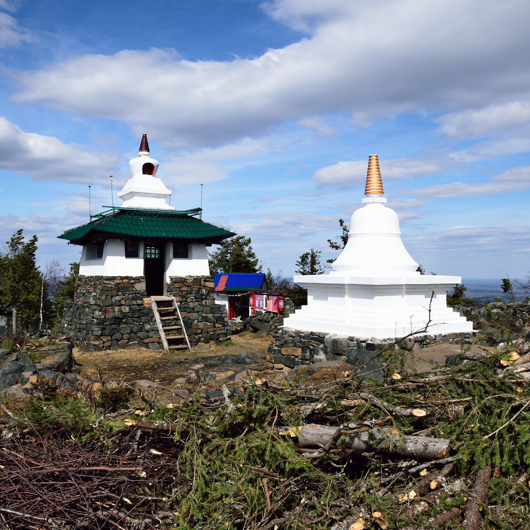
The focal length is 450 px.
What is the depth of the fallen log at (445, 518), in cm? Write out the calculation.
Edges: (433, 524), (460, 508)
Actual size ~ 21.5 cm
Size in pixels = sqrt((460 - 433)**2 + (524 - 508)**2) = 31 px
Depth = focal length * actual size / size in pixels = 450 * 21.5 / 31 = 312.1 cm
